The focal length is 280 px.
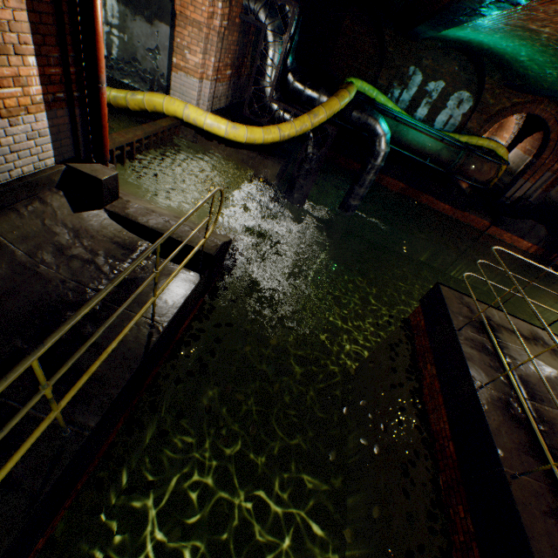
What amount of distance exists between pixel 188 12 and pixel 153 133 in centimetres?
251

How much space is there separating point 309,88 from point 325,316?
8.39 m

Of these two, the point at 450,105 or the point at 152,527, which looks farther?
the point at 450,105

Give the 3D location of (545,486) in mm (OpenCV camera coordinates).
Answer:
(3451, 2683, 3615)

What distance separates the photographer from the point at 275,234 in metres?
10.6

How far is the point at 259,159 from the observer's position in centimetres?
763

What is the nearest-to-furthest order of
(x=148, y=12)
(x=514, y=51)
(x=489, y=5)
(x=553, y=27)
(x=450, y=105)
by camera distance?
(x=489, y=5) → (x=553, y=27) → (x=148, y=12) → (x=514, y=51) → (x=450, y=105)

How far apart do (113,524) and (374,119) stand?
1163 centimetres

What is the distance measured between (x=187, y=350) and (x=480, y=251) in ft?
55.3

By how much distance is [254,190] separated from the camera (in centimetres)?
695

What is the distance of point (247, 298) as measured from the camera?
1057 cm

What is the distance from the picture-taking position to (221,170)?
23.1 feet

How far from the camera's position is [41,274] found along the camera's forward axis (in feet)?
10.3

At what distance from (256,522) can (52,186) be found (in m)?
7.68

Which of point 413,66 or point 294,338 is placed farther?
point 413,66

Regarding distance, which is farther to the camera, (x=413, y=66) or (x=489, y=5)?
(x=413, y=66)

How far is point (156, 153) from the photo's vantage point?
21.4ft

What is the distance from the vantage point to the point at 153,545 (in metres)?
5.38

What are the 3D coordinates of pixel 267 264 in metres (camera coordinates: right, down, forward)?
(-0.53, -0.65, 12.52)

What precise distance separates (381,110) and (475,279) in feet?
38.3

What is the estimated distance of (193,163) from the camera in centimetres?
688

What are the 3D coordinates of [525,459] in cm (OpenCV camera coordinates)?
(336, 247, 380)

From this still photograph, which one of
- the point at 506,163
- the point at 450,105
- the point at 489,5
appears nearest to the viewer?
the point at 489,5
